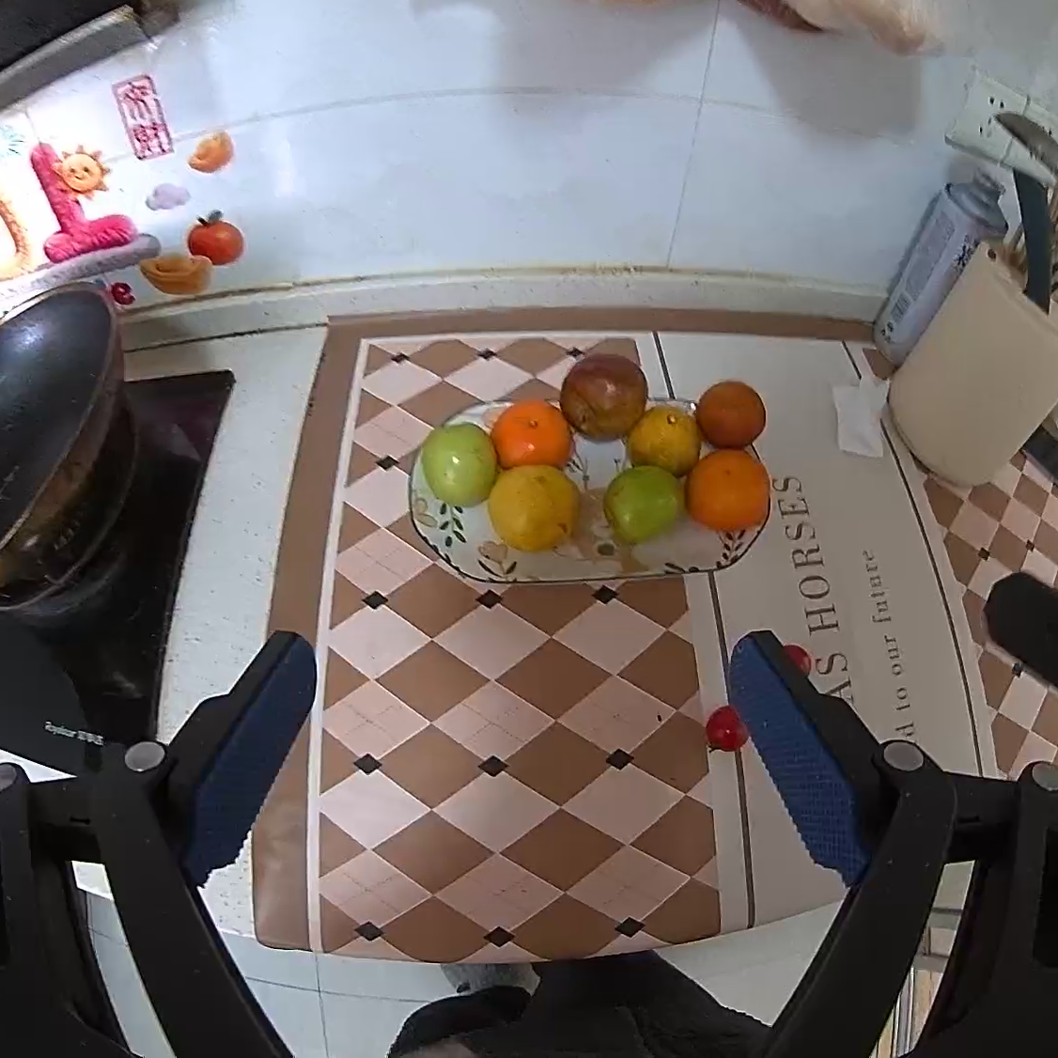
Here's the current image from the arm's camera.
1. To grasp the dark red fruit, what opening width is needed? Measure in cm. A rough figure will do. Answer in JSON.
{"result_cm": 7}
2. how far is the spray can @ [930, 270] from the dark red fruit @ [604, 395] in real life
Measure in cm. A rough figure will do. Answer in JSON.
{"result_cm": 39}
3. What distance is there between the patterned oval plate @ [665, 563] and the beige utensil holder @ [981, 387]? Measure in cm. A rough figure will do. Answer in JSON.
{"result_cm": 34}
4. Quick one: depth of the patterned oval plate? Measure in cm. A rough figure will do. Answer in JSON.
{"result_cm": 41}
